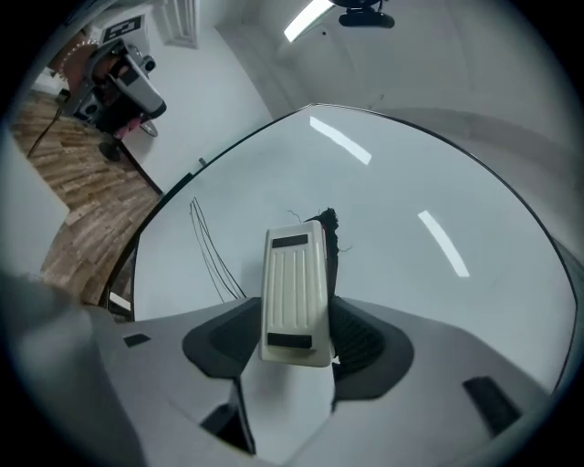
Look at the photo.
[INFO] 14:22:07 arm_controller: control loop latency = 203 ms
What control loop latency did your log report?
203 ms
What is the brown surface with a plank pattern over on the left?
It is a wood-look floor.
Is the cream eraser at (294, 294) more in the foreground than point (215, 212)? Yes or no?
yes
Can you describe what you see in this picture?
My gripper is holding a cream, ribbed block with black strips above a glossy white tabletop, with a wooden floor and some equipment in the background.
Please tell me the depth of point (224, 114) as seen from the camera. Report lengths in mm.
~1712 millimeters
What's the depth to point (282, 111), in mm?
~2114 millimeters
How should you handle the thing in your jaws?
I should keep a steady, moderate grip on its sides and lower it gently before letting go.
